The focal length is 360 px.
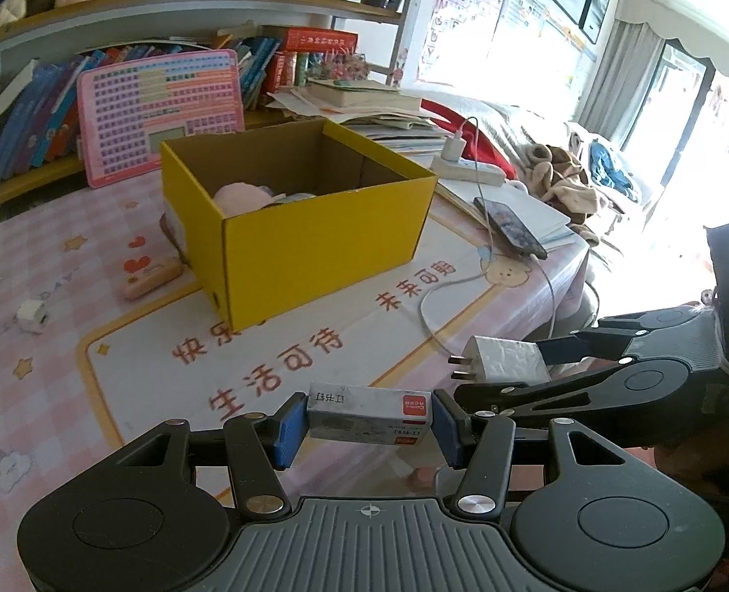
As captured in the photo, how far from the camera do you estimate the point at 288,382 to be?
11.19 inches

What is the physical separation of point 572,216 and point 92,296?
183.1cm

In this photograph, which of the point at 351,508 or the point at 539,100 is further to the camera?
the point at 539,100

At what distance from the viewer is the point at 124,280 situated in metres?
0.33

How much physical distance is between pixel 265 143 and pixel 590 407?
1.489ft

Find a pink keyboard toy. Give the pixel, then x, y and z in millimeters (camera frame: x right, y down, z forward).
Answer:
[158, 112], at (-362, -326, 500)

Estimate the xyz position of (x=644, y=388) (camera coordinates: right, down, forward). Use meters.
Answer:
(0.111, 0.036, 0.108)

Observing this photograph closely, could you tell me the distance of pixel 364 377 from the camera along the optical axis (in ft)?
0.99

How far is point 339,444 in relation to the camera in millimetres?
253

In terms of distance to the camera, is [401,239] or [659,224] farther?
[659,224]

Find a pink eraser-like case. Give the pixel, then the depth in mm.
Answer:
(154, 277), 321 mm

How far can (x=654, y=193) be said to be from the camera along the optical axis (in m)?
2.38

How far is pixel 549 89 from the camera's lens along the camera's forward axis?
1.97 metres

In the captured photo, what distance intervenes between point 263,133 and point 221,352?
0.949 feet

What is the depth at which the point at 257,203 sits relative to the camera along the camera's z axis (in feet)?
1.17

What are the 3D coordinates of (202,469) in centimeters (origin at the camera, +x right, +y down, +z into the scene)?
(-11.4, 12.0, 21.3)

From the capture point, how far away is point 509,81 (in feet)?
5.30

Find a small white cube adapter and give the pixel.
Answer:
[31,314]

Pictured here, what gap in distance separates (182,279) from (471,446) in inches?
13.49

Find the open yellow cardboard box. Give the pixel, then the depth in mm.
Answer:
(318, 238), 306 mm

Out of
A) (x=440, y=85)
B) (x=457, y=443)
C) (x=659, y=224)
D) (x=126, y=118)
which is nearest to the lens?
(x=457, y=443)
